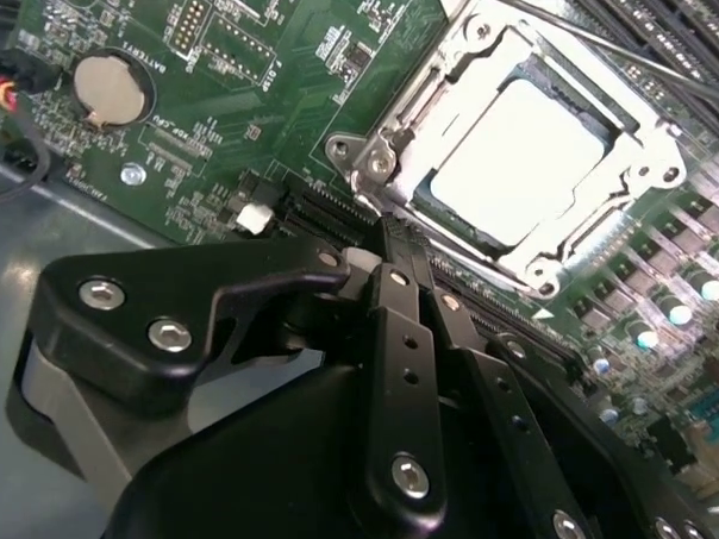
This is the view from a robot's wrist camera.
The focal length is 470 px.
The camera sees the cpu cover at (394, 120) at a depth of 0.142 m.
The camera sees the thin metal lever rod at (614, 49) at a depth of 0.133 m.
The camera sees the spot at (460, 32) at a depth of 0.129 m.
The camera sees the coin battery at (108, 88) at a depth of 0.137 m.
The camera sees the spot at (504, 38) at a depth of 0.128 m.
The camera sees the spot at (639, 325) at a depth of 0.184 m.
